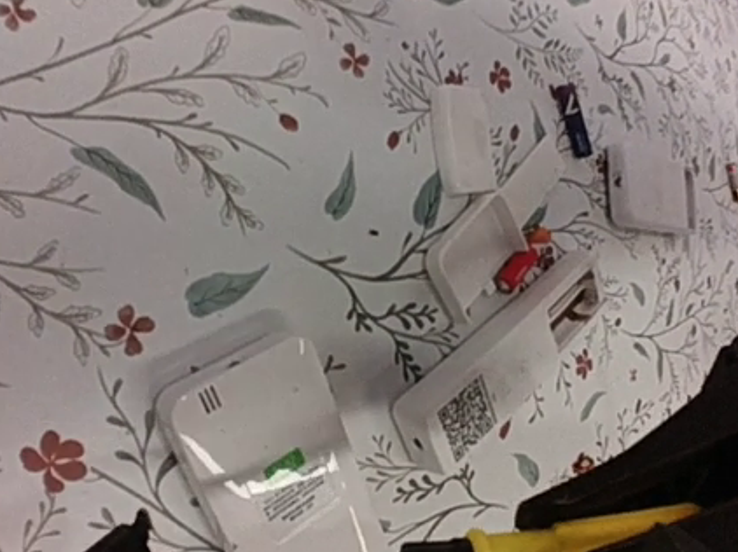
<question>Which has the larger distance to the camera, the point at x=310, y=458 or the point at x=441, y=196?</question>
<answer>the point at x=441, y=196</answer>
<question>I need to know if the point at x=670, y=186 is closer than 20 centimeters to the camera.</question>
<answer>no</answer>
<question>Would the point at x=357, y=474 be more than 10 centimeters from the camera in this shot?</question>
<answer>yes</answer>
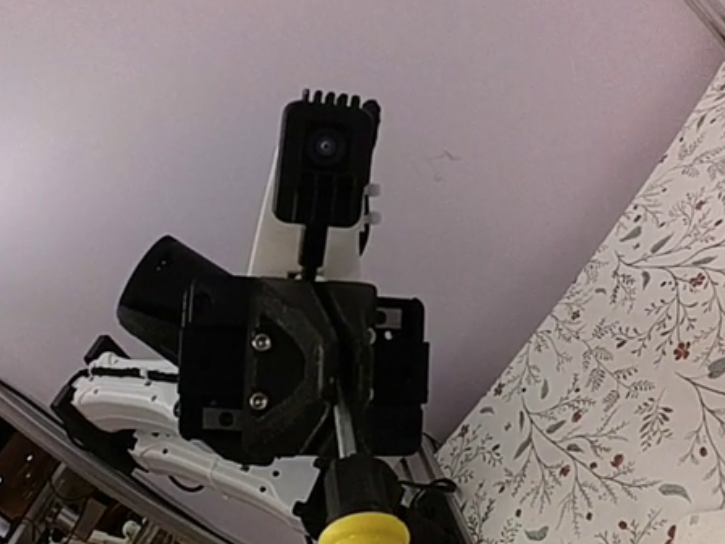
<question>Which has the larger distance to the camera, the point at x=245, y=403 or the point at x=693, y=217?</question>
<answer>the point at x=693, y=217</answer>
<question>I need to know if the point at x=657, y=216 is closer than 40 centimeters to the camera.</question>
<answer>no</answer>
<question>Would the point at x=455, y=541 be more than 93 centimeters from the camera in this shot?</question>
<answer>no</answer>
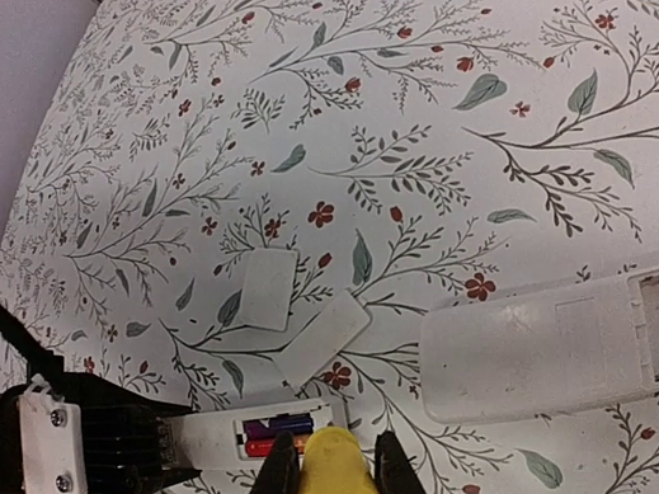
<question>Which has the larger distance to the camera, the point at x=531, y=418 or the point at x=408, y=252?</question>
<answer>the point at x=408, y=252</answer>
<question>I need to know if the point at x=183, y=46 is closer than 60 centimeters to the camera.</question>
<answer>yes</answer>
<question>Would the point at x=442, y=407 be more than 23 centimeters from the camera in this shot?</question>
<answer>no</answer>
